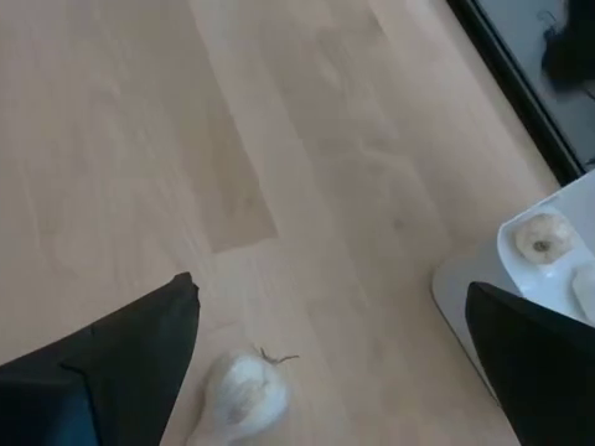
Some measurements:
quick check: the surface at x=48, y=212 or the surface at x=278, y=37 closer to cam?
surface at x=48, y=212
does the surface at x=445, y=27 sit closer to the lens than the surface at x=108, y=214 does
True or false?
False
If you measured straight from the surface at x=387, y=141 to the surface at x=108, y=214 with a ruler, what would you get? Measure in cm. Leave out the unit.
22.9
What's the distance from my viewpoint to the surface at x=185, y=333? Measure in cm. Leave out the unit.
9.3
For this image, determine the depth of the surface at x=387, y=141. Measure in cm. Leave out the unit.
34.9
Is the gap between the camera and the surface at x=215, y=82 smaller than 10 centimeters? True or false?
False
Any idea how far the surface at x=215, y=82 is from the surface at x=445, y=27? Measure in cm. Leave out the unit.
27.9
